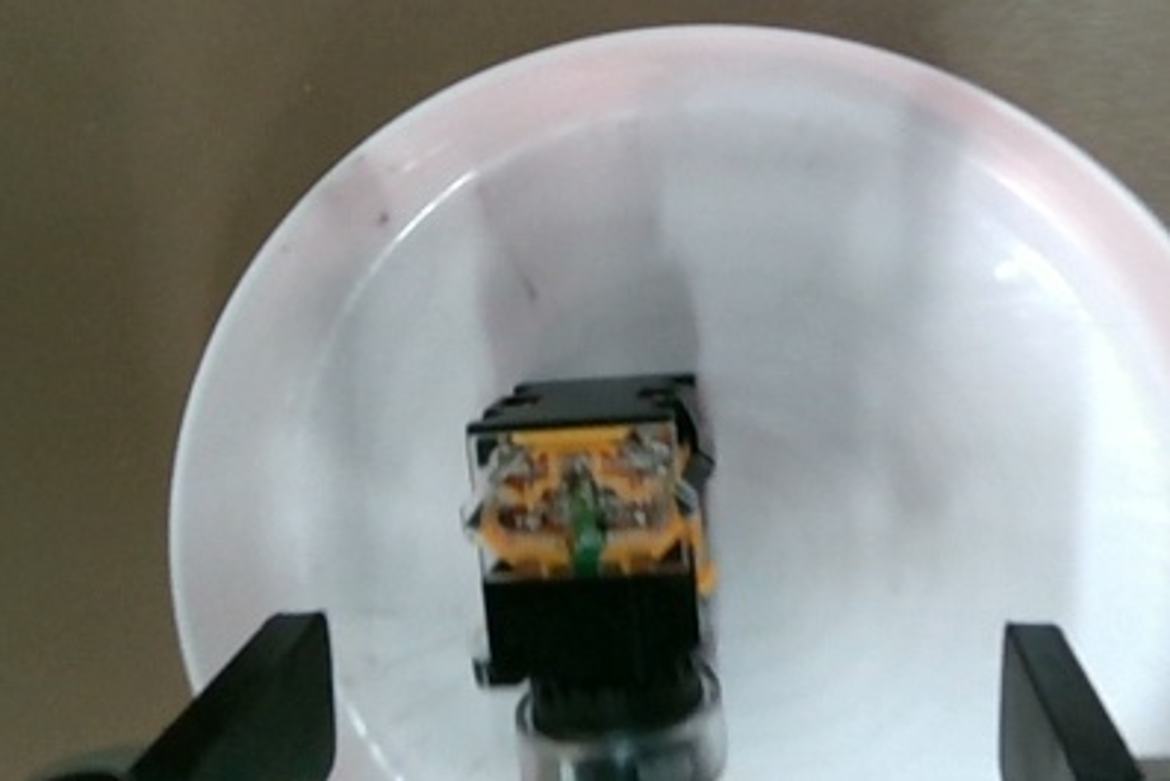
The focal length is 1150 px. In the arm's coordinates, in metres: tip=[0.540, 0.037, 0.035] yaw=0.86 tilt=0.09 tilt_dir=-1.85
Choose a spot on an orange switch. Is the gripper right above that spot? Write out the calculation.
Orange switch: pixel (587, 540)
Spot straight below the gripper: (688, 609)
Gap right in the picture ≈ -0.015 m
Gap up in the picture ≈ 0.011 m
Picture right, in the arm's axes = (cos(yaw), sin(yaw)) = (cos(0.86), sin(0.86)) = (0.652, 0.758)
Picture up, in the arm's axes = (-sin(yaw), cos(yaw)) = (-0.758, 0.652)
Move = gap right * picture right + gap up * picture up = -0.015 * (0.652, 0.758) + 0.011 * (-0.758, 0.652) = (-0.018, -0.004) m
New position = tip + move = (0.540, 0.037) + (-0.018, -0.004) = (0.522, 0.033) m
Length of the move = sqrt((-0.018)^2 + (-0.004)^2) = 0.018 m
Lined up (within 0.02 m)? 0.018 < 0.02, so yes
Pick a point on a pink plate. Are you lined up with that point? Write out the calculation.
Pink plate: pixel (982, 408)
Spot straight below the gripper: (688, 609)
Gap right in the picture ≈ 0.048 m
Gap up in the picture ≈ 0.025 m
Picture right, in the arm's axes = (cos(yaw), sin(yaw)) = (cos(0.86), sin(0.86)) = (0.652, 0.758)
Picture up, in the arm's axes = (-sin(yaw), cos(yaw)) = (-0.758, 0.652)
Move = gap right * picture right + gap up * picture up = 0.048 * (0.652, 0.758) + 0.025 * (-0.758, 0.652) = (0.012, 0.053) m
New position = tip + move = (0.540, 0.037) + (0.012, 0.053) = (0.552, 0.090) m
Length of the move = sqrt(0.012^2 + 0.053^2) = 0.054 m
Lined up (within 0.02 m)? 0.054 >= 0.02, so no
